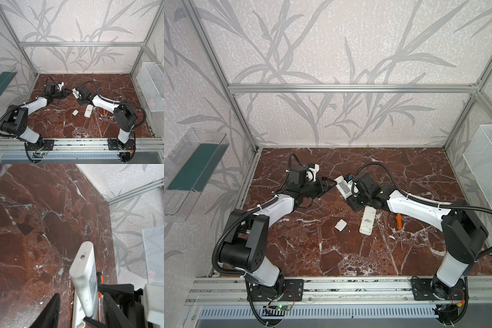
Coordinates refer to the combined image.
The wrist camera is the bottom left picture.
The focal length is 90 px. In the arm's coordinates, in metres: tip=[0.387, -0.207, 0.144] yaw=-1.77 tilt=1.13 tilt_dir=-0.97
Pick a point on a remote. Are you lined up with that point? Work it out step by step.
Remote: pixel (84, 277)
Spot straight below the gripper: (19, 286)
Gap right in the picture ≈ -0.002 m
Gap up in the picture ≈ 0.020 m
Picture right, in the arm's axes = (cos(yaw), sin(yaw)) = (cos(-1.77), sin(-1.77)) = (-0.198, -0.980)
Picture up, in the arm's axes = (-sin(yaw), cos(yaw)) = (0.980, -0.198)
Move = gap right * picture right + gap up * picture up = -0.002 * (-0.198, -0.980) + 0.020 * (0.980, -0.198) = (0.020, -0.002) m
New position = tip + move = (0.387, -0.207) + (0.020, -0.002) = (0.407, -0.209) m
Length of the move = sqrt(0.020^2 + (-0.002)^2) = 0.02010 m
Lined up (within 0.02 m)? 0.02010 >= 0.02, so no
